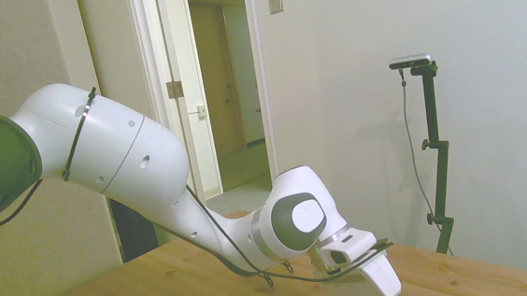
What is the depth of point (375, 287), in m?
0.56
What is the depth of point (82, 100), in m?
0.40
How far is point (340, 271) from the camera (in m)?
0.61
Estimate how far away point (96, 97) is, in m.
0.42
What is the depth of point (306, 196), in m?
0.57
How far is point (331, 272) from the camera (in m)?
0.62
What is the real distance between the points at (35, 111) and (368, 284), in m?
0.49
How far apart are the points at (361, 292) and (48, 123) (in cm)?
49.2
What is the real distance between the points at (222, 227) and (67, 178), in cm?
24.6
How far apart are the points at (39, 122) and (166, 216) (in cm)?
18.5
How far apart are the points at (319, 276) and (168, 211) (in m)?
0.34
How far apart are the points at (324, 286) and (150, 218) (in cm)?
35.5
